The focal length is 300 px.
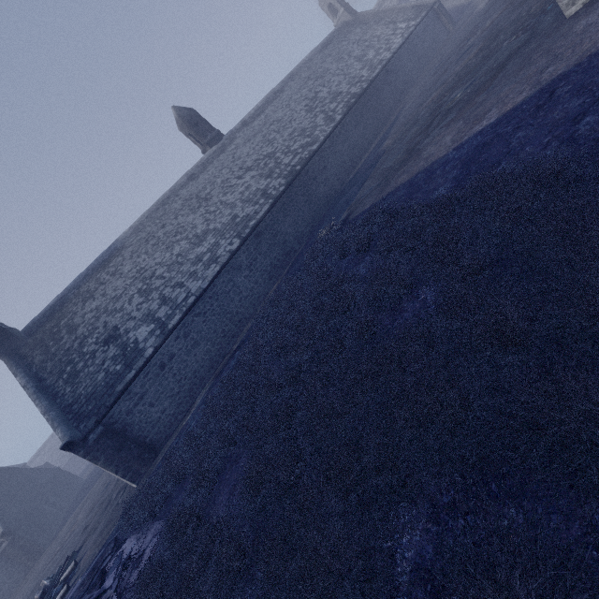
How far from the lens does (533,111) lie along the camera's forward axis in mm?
5891

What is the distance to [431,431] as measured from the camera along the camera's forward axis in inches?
111

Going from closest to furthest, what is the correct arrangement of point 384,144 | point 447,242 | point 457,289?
point 457,289
point 447,242
point 384,144

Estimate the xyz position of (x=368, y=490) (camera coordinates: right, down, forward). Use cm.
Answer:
(66, 184, 289)

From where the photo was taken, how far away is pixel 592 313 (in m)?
2.45

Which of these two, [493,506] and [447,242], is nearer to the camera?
[493,506]

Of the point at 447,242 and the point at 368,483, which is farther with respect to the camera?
the point at 447,242

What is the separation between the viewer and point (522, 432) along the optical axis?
8.25 feet

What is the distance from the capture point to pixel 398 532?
2676 mm

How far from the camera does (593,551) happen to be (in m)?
1.82

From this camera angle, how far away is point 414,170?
9.64 metres

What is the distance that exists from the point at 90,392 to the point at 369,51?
32.1m

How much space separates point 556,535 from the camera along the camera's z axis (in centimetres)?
198

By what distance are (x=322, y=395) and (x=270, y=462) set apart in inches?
49.2

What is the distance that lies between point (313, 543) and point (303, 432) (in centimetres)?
168

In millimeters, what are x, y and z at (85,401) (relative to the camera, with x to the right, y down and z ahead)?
(-9216, 4416, 12906)

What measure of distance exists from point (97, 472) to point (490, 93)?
39141 millimetres

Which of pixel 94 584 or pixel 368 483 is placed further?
pixel 94 584

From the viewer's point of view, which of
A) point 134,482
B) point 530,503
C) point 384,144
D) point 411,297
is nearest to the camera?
point 530,503

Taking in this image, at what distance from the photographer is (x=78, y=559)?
12.4 meters

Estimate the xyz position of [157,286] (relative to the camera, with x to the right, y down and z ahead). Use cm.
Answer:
(-750, -67, 1585)

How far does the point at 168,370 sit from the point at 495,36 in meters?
20.3

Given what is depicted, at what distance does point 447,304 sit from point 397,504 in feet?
7.76
